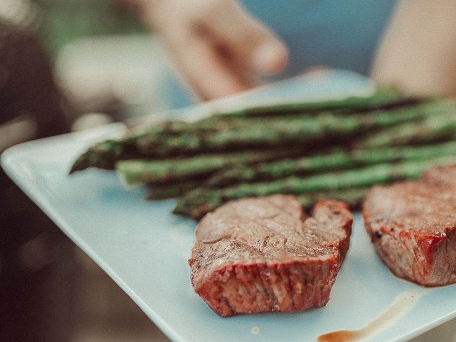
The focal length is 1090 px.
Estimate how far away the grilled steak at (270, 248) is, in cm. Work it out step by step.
Edge pixels: (190, 250), (347, 250)
True size ≈ 6.5 cm
Apparent size = 347 − 190 = 157 px
Distance = focal length × true size ÷ apparent size = 1090 × 6.5 ÷ 157 = 45.1 cm
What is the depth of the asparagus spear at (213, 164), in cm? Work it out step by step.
Edge pixels: (115, 169), (291, 155)
True size ≈ 8.6 cm
Apparent size = √((291 − 115)² + (169 − 155)²) = 177 px
Distance = focal length × true size ÷ apparent size = 1090 × 8.6 ÷ 177 = 53.0 cm
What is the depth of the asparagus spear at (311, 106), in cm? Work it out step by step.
Edge pixels: (228, 115), (399, 90)
True size ≈ 9.4 cm
Apparent size = √((399 − 228)² + (115 − 90)²) = 173 px
Distance = focal length × true size ÷ apparent size = 1090 × 9.4 ÷ 173 = 59.2 cm
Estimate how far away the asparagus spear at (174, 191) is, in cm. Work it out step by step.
Edge pixels: (147, 192), (199, 186)
True size ≈ 2.5 cm
Apparent size = √((199 − 147)² + (192 − 186)²) = 52 px
Distance = focal length × true size ÷ apparent size = 1090 × 2.5 ÷ 52 = 52.4 cm
